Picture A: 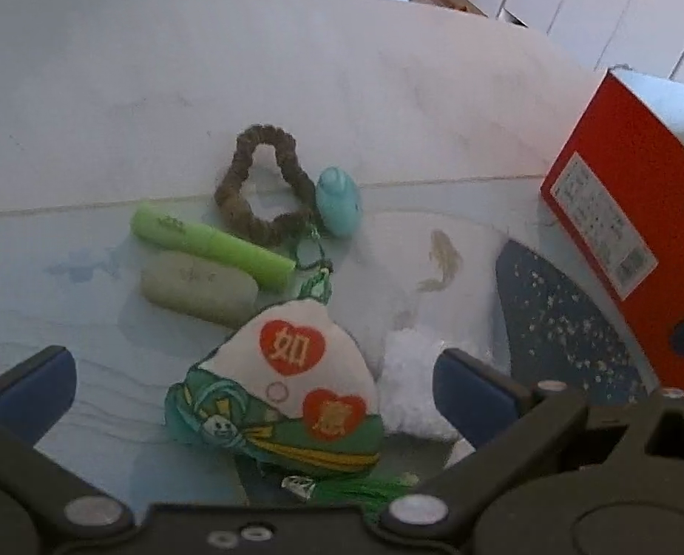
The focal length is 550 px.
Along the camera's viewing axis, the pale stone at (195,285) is 23.0 centimeters out.
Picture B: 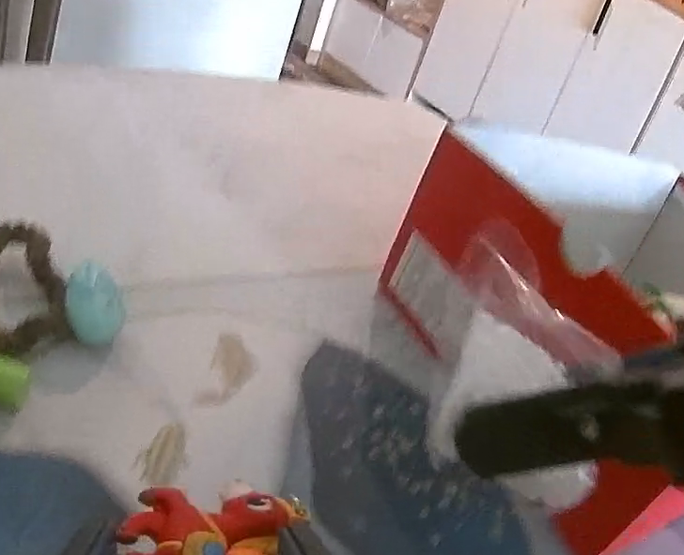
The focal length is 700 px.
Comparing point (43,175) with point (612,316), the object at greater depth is point (43,175).
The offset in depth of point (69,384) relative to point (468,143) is -7.9 centimeters.
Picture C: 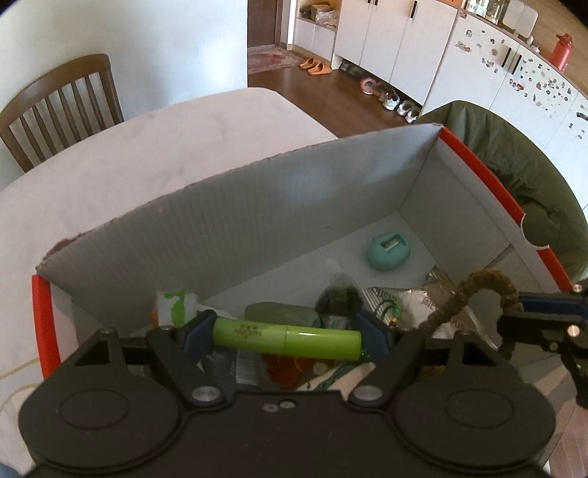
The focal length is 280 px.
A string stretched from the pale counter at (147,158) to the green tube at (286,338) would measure 25.9 centimeters.
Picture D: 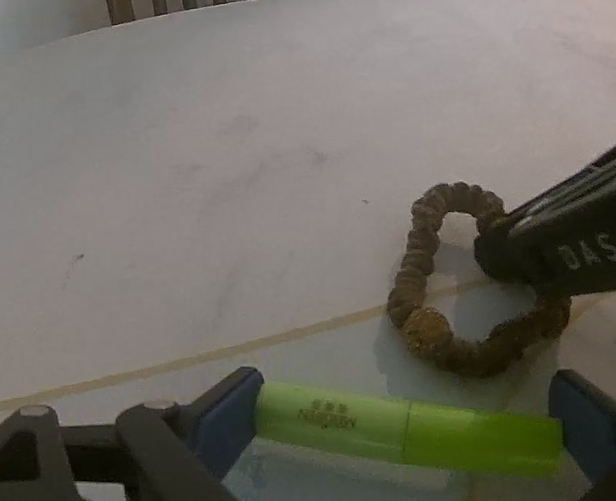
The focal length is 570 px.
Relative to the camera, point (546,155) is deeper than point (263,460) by 9.0 centimeters.
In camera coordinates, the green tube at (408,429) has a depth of 13.8 centimeters.
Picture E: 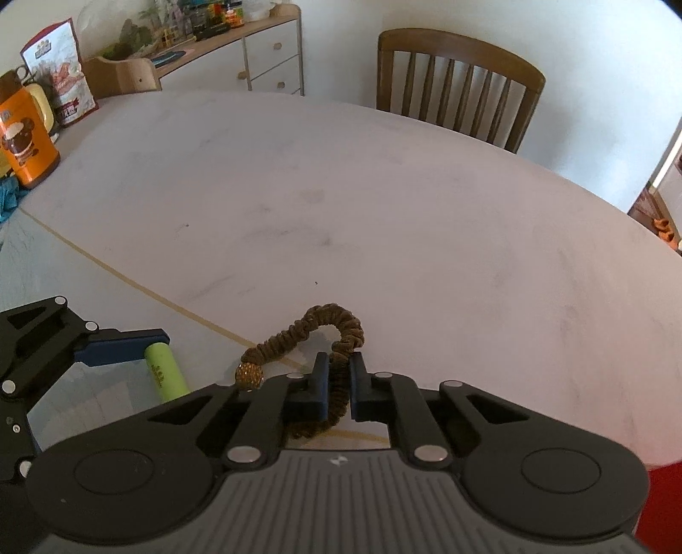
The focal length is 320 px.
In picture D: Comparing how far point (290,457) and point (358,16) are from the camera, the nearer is point (290,457).
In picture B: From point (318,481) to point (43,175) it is 24.9 centimeters.
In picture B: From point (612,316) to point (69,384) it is 23.0 centimeters.
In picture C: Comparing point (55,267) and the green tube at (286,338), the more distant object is the green tube at (286,338).
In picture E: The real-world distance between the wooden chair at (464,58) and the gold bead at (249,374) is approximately 86.4 centimeters.
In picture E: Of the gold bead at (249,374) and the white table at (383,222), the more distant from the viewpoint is the white table.
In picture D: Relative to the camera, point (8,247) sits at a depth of 22.9 centimeters.
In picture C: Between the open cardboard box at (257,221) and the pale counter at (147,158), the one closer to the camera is the open cardboard box.
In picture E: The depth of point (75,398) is 15.1 centimeters.
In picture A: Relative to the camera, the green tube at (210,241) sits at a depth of 24.6 centimeters.
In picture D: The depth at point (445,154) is 25.1 centimeters.
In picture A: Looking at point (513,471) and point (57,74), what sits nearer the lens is point (513,471).
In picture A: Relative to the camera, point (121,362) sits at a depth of 21.2 centimeters.
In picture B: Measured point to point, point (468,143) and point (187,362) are 17.7 centimeters apart.
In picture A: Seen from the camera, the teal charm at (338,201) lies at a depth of 27.8 centimeters.
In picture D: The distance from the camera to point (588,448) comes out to 11.4 centimeters.
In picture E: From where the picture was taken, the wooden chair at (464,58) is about 61.9 centimeters away.
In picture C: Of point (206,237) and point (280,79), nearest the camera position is point (206,237).
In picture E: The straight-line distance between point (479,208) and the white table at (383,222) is 8.7 centimeters.
